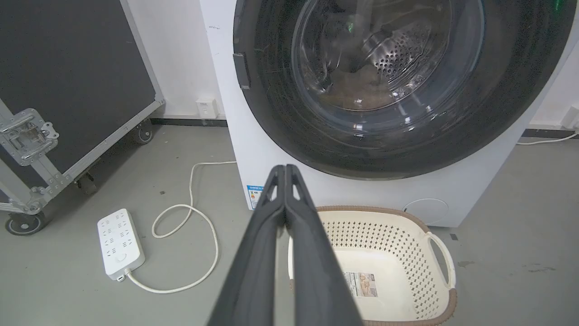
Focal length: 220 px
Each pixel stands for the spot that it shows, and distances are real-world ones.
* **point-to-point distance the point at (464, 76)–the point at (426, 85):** 5.8 cm
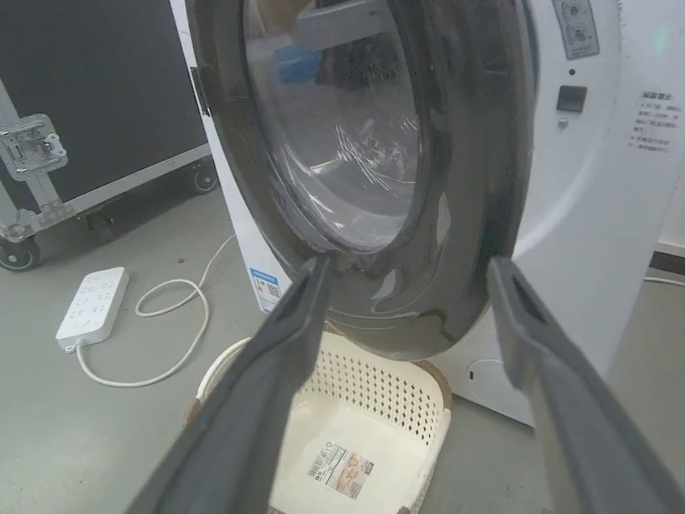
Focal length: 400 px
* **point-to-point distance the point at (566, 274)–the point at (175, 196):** 139.4 cm
